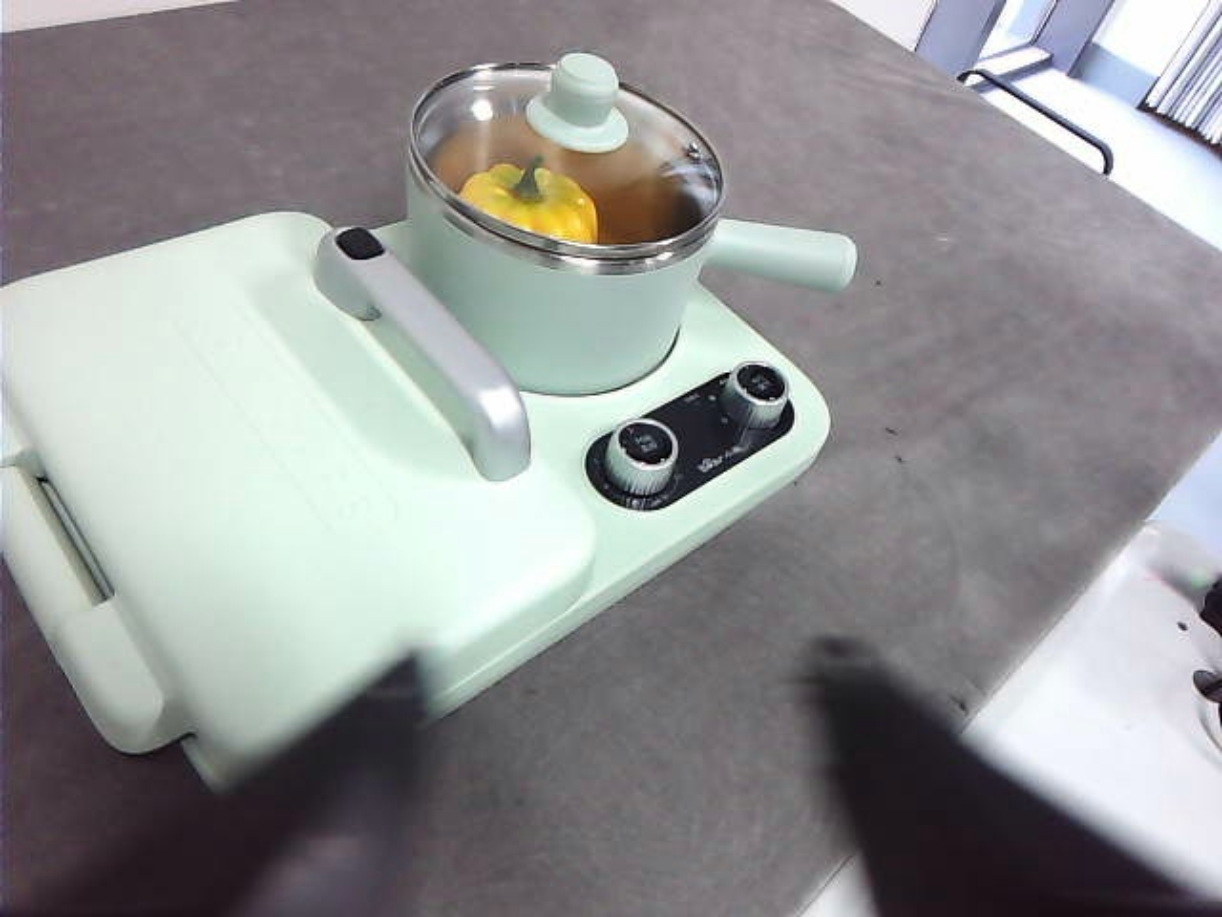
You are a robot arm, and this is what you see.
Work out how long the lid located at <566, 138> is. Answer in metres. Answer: The longest measurement of the lid located at <566, 138> is around 0.152 m.
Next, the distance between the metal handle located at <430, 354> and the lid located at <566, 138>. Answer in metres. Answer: distance from the metal handle located at <430, 354> to the lid located at <566, 138> is roughly 0.126 m
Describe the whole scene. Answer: A pale green cooking appliance sits on a grey tabletop, with a closed flat cover on one side and a matching pot on the other. The pot has a clear lid, and a yellow pepper can be seen inside it. Two dark, blurry gripper fingers reach in from the bottom of the view.
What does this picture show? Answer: It shows a mint green countertop cooker with a lidded pot on it, seen from above a grey table.
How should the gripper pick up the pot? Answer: Grip the long side handle firmly and lift the pot straight up, keeping it level so the loose lid doesn't slide off.
